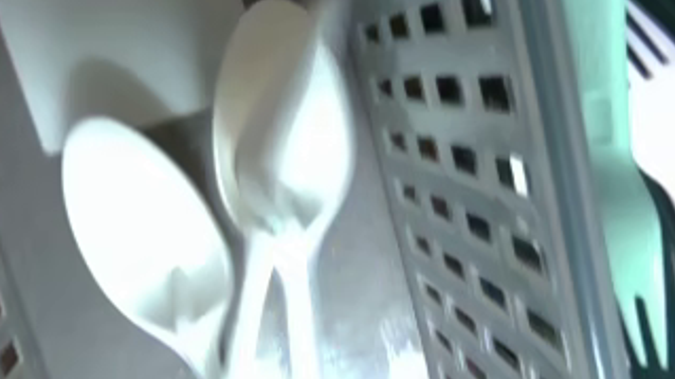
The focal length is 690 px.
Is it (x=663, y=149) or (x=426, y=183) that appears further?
(x=663, y=149)

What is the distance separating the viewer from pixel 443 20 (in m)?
0.124

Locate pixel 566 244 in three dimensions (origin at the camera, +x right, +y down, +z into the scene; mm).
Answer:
(33, 8, 104)

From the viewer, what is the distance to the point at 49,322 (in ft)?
0.588

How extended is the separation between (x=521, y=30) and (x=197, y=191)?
0.105 m

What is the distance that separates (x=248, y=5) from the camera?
0.176 m

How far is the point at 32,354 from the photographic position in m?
0.176

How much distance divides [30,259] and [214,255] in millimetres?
49

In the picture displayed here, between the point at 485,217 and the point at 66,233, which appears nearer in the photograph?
the point at 485,217

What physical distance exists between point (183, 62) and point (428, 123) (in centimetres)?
6.8

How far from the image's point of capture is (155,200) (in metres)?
0.176

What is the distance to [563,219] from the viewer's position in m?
0.103

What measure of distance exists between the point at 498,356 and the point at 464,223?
2.9 centimetres

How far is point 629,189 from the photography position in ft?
0.631

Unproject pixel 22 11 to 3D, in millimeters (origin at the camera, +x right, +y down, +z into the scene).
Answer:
(-79, -45, 166)

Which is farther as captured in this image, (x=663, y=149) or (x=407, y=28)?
(x=663, y=149)

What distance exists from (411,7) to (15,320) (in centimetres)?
12.5

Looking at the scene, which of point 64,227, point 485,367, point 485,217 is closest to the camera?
point 485,217

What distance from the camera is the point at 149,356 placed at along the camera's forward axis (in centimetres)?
18.7

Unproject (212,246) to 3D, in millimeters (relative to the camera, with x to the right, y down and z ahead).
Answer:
(-34, 15, 182)

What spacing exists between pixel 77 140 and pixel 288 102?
0.055 meters

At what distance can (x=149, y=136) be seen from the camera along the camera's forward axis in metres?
0.176

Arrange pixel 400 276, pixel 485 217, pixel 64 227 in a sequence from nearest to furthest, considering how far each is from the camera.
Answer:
pixel 485 217 < pixel 64 227 < pixel 400 276
